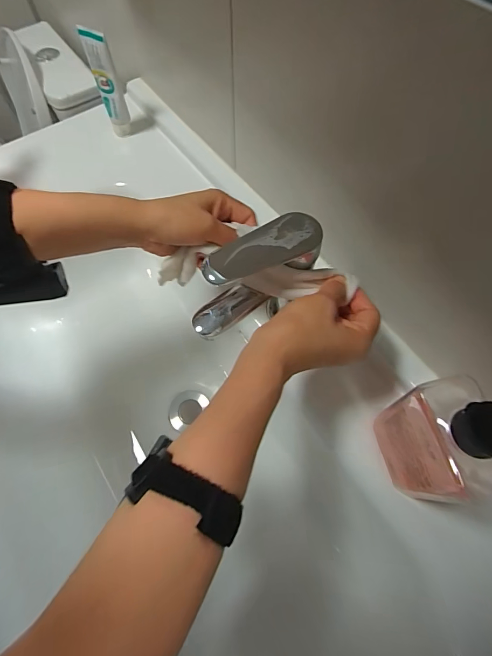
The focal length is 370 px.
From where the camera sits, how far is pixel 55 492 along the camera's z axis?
462 mm

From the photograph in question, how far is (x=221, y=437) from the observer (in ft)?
0.813

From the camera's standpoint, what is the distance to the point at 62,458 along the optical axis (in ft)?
1.579

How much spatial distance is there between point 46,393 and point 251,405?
1.294 feet

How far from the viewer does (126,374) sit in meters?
0.568

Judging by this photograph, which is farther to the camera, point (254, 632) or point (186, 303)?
point (186, 303)

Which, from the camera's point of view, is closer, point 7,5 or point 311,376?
point 311,376

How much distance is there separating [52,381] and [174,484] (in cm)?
38.1

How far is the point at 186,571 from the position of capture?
0.215 m

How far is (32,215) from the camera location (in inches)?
10.87

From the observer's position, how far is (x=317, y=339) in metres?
0.278

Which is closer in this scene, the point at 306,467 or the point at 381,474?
the point at 381,474

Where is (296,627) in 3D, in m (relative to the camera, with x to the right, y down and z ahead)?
(0.054, 0.331, 0.467)

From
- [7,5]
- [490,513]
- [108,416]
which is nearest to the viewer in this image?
[490,513]

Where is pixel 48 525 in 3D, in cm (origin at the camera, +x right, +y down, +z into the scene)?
(-22.8, 21.9, 44.2)

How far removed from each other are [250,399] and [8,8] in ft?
4.595

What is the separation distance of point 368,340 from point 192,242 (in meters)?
0.171

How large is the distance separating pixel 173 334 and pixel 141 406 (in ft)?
0.388

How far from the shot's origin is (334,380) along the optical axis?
0.472 m

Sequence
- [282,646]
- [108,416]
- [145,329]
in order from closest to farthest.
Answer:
1. [282,646]
2. [108,416]
3. [145,329]

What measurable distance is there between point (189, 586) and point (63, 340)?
442mm

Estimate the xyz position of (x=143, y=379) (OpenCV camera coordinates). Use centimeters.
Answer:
(-15.9, 7.1, 56.8)

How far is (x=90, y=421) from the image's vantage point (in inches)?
20.46
